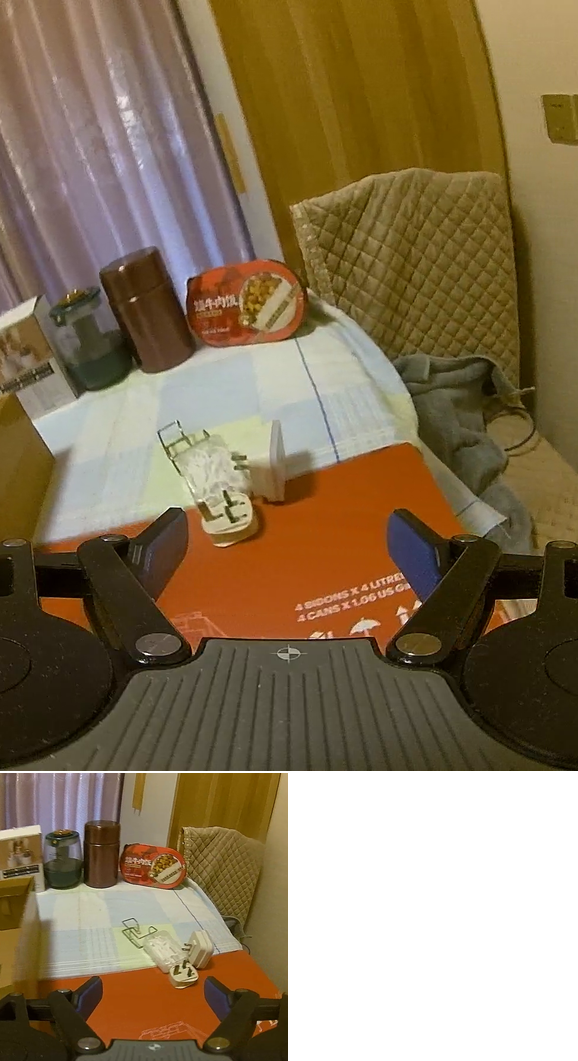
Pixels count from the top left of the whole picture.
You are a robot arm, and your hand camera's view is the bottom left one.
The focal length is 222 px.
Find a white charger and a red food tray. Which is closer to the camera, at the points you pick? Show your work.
White charger: at (199, 950), depth ≈ 41.5 cm
Red food tray: at (152, 865), depth ≈ 68.0 cm
Depths: 41.5 < 68.0
Closer to the camera: white charger
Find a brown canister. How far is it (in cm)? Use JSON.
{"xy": [102, 853], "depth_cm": 61.0}
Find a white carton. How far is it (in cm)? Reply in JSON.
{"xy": [19, 857], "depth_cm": 50.3}
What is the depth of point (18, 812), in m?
1.09
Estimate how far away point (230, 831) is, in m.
0.78
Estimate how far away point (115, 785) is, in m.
1.24
